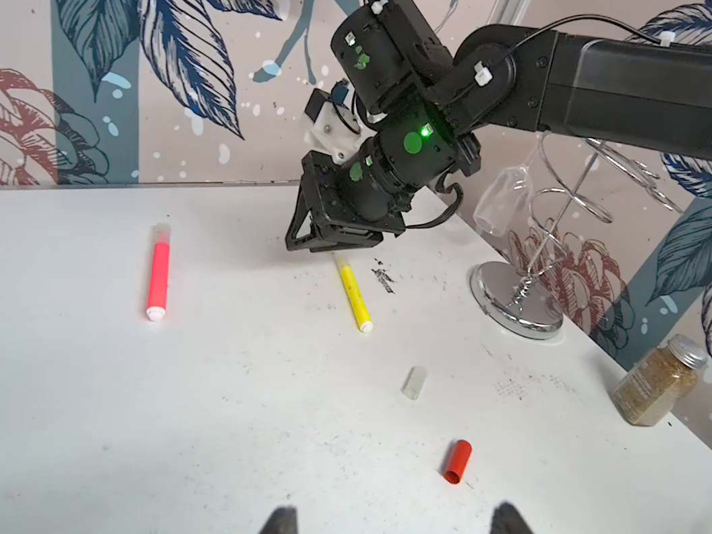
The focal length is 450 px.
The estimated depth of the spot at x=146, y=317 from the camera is 43.9 centimeters.
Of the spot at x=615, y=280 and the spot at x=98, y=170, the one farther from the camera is the spot at x=615, y=280.
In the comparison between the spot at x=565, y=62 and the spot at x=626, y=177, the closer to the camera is the spot at x=565, y=62.
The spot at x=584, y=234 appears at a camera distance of 73.4 centimeters.
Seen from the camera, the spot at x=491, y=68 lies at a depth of 27.6 centimeters.
